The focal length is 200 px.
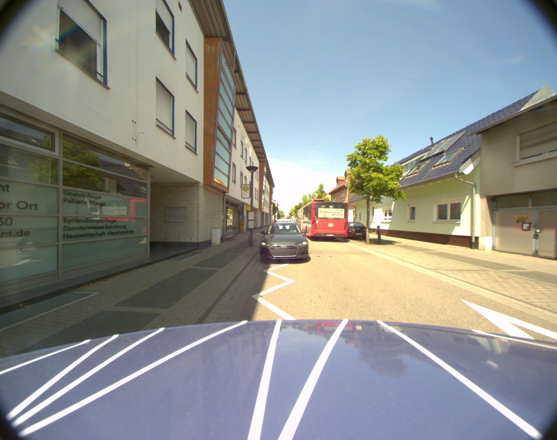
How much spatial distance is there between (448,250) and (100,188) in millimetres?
15514

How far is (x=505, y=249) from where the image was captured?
9.24 metres

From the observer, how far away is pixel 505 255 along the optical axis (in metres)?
9.21

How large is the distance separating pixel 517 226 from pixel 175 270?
46.5 ft

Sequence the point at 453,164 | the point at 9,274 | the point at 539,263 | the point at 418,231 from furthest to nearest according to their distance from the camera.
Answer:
the point at 418,231
the point at 453,164
the point at 539,263
the point at 9,274

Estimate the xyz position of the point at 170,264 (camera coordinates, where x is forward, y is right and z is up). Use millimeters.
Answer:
(6864, -3841, -1471)

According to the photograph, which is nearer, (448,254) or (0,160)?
(0,160)

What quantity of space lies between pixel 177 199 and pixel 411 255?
11.3 metres

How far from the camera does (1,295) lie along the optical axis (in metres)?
3.10

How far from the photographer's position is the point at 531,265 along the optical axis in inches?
283

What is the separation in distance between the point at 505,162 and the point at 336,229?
27.1ft

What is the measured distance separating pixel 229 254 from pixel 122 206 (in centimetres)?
469

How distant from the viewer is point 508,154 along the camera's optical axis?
8.75 meters

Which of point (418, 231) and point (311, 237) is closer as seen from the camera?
point (311, 237)

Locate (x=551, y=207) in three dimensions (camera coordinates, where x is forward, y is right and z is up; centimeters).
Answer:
(769, 1069, 57)

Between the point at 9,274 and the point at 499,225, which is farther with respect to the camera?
the point at 499,225

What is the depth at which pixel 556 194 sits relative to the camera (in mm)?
7491

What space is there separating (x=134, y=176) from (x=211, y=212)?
12.8 ft

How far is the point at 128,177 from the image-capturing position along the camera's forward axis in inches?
293

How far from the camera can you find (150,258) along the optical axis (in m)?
7.10

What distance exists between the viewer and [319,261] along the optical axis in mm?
7698

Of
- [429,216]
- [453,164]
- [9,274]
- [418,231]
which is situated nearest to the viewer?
[9,274]

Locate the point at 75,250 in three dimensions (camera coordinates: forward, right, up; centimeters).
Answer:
(419, -437, -61)
